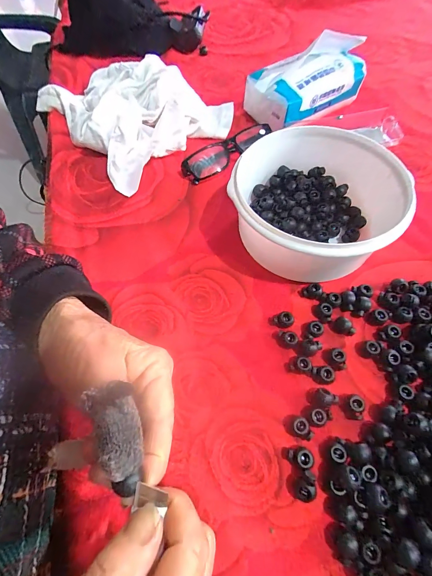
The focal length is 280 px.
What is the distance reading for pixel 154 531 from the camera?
0.132 m

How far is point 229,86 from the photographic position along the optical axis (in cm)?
49.6

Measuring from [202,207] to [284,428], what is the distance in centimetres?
25.5

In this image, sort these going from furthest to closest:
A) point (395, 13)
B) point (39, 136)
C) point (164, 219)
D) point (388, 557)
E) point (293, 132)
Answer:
point (39, 136)
point (395, 13)
point (164, 219)
point (293, 132)
point (388, 557)

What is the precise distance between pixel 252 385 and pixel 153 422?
0.109 m

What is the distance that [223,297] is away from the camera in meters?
0.294

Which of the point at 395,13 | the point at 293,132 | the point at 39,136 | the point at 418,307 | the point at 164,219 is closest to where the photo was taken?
the point at 418,307

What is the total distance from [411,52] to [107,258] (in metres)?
0.734

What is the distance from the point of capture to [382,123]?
1.334 ft

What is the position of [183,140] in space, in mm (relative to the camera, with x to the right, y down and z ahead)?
(-43, -198, 382)

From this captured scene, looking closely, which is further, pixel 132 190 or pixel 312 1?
pixel 312 1

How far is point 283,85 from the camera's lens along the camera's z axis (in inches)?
15.12

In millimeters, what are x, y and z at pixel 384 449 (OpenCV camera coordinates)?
(126, 122, 214)

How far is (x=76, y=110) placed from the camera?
16.52 inches

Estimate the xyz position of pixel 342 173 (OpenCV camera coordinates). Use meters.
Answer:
(0.145, -0.132, 0.327)

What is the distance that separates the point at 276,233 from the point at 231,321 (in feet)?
0.319

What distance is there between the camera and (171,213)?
0.350 m

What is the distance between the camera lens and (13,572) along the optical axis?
6.08 inches

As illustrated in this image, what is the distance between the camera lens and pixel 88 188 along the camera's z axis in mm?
363

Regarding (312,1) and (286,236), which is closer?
(286,236)

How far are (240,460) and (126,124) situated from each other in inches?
15.98

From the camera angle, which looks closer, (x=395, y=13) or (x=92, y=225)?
(x=92, y=225)

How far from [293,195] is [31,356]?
297 mm
